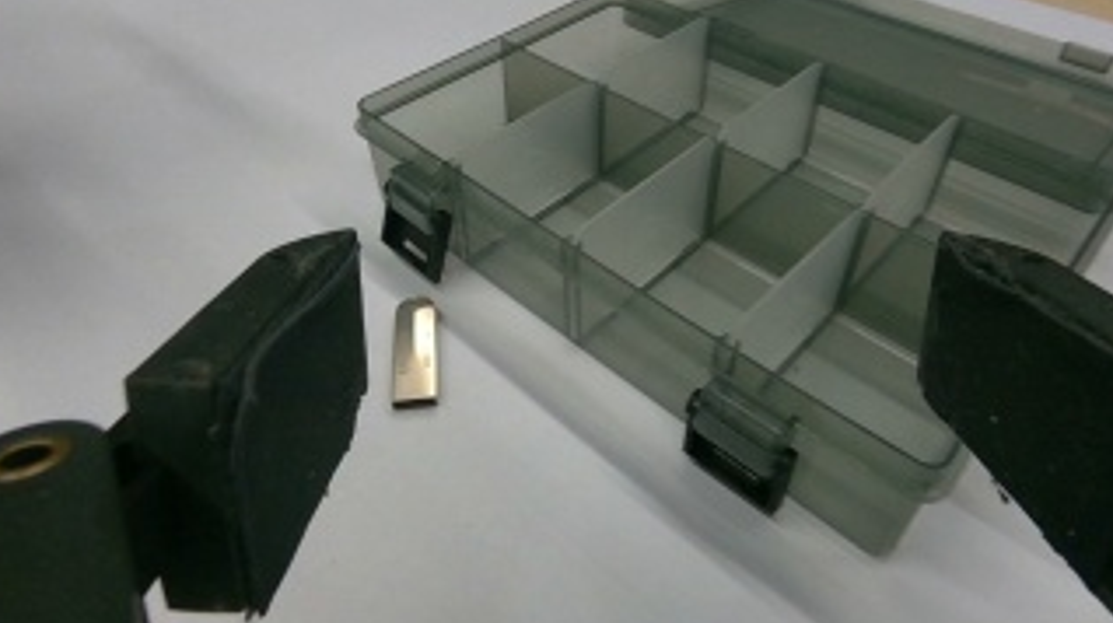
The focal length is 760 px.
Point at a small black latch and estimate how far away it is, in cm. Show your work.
Position in the image: (740, 435)
Edge pixels: (687, 408), (790, 475)
Size in the image = √((790 - 687)² + (475 - 408)²) = 123 px
Physical size ≈ 2.6 cm
Depth = focal length × physical size / size in the image = 760 × 2.6 / 123 = 16.1 cm
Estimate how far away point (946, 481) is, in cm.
14.8
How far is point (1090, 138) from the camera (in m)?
0.29
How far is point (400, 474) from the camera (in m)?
0.19
